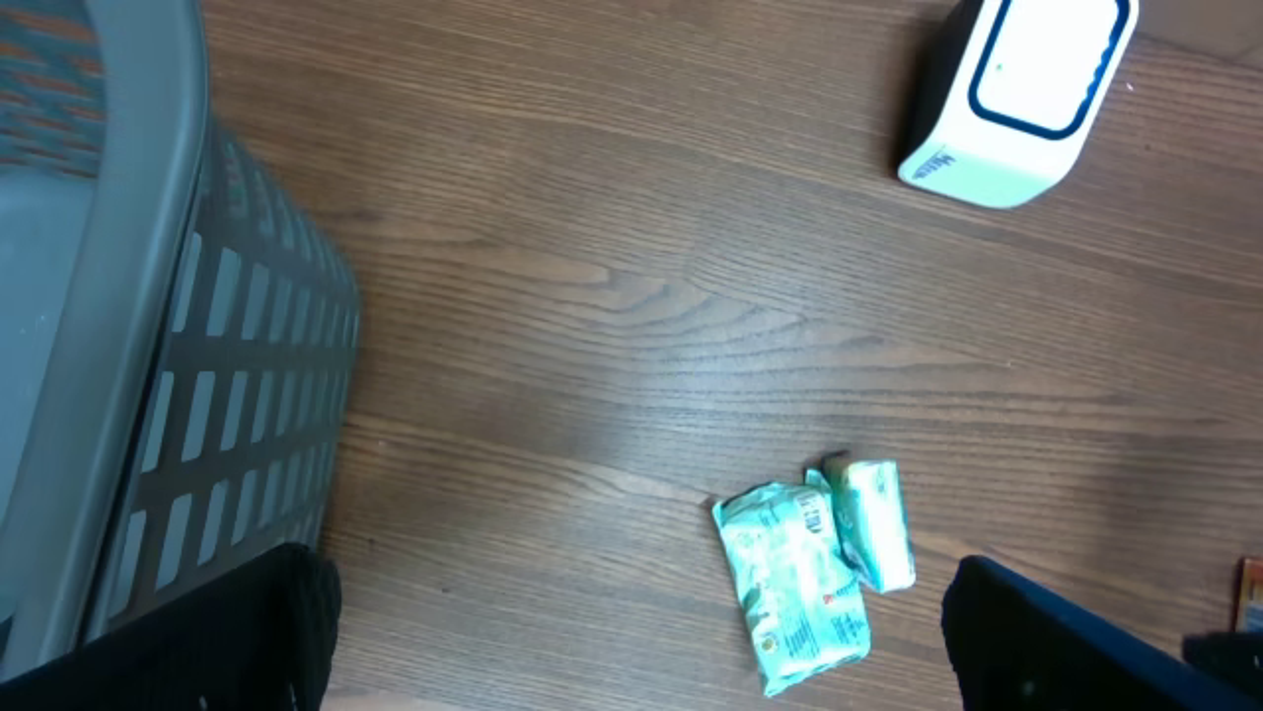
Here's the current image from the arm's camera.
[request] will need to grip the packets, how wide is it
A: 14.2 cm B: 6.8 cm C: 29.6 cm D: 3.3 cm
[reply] B
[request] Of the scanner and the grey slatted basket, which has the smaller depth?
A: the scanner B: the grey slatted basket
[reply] B
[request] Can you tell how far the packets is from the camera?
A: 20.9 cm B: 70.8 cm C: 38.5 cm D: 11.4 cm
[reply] C
